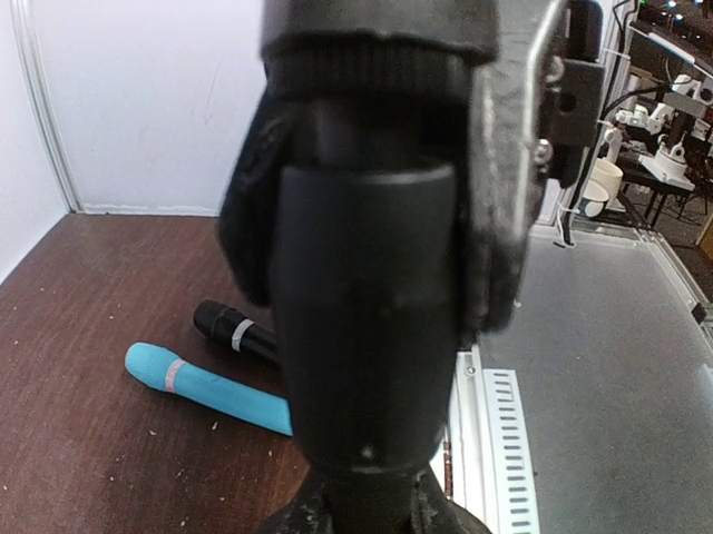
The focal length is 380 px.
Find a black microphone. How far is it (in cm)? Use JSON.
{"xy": [218, 322], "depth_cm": 38.5}
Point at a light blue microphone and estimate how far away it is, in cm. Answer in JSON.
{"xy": [154, 366], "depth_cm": 33.3}
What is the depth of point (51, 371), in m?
0.351
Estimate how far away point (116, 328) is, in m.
0.412
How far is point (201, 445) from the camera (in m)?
0.315
